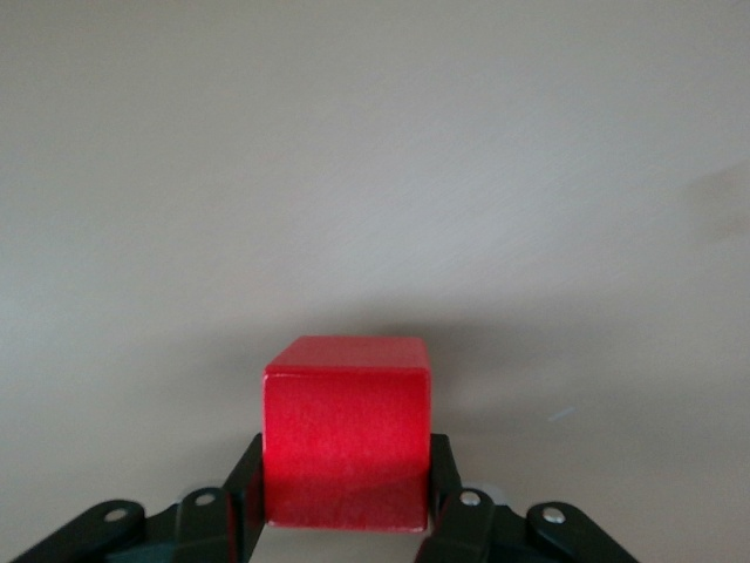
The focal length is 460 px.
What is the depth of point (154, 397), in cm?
19.9
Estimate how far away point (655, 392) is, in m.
0.18
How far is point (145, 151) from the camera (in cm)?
19.6
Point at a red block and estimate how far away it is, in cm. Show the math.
Position in the image: (345, 398)
Opposite edges: (263, 433), (429, 433)
Apparent span = 429 − 263 = 166 px
True span ≈ 4.8 cm
Distance = focal length × true span ÷ apparent span = 460 × 4.8 ÷ 166 = 13.3 cm
